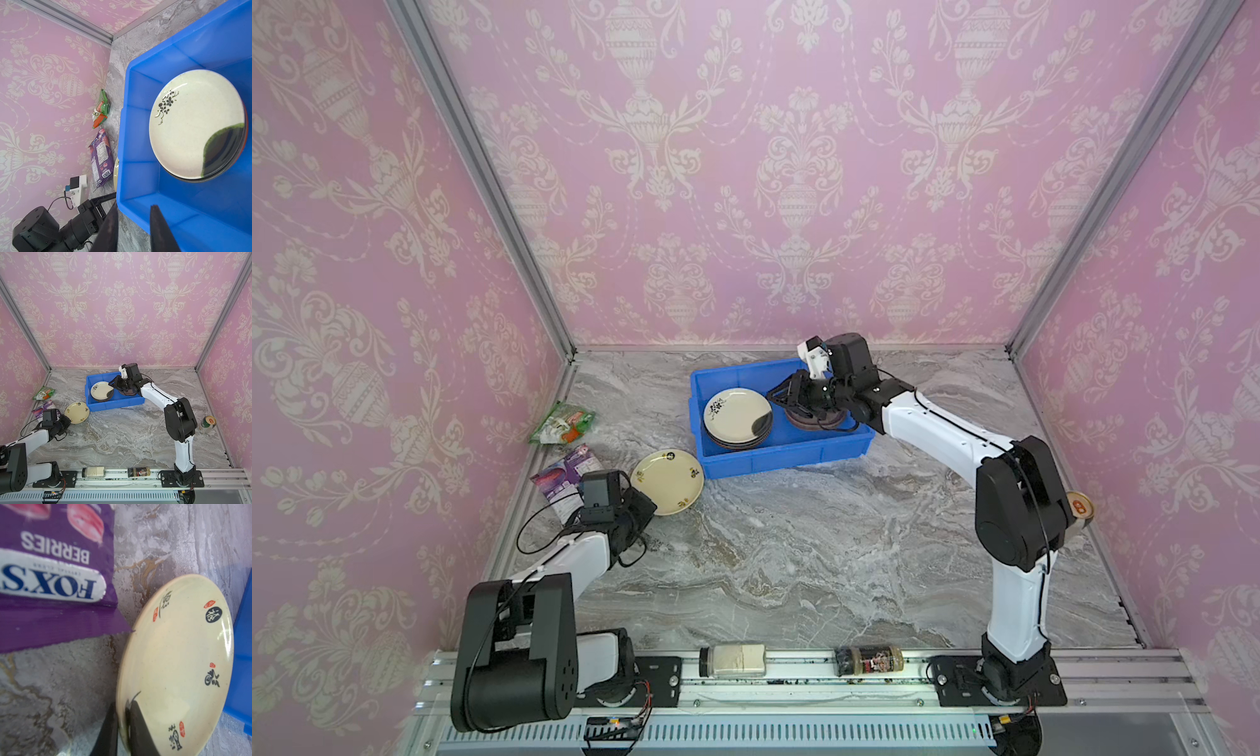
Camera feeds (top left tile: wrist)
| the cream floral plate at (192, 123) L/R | right |
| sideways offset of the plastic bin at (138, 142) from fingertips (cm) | right: 1.3 |
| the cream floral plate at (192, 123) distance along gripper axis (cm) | 15.2 |
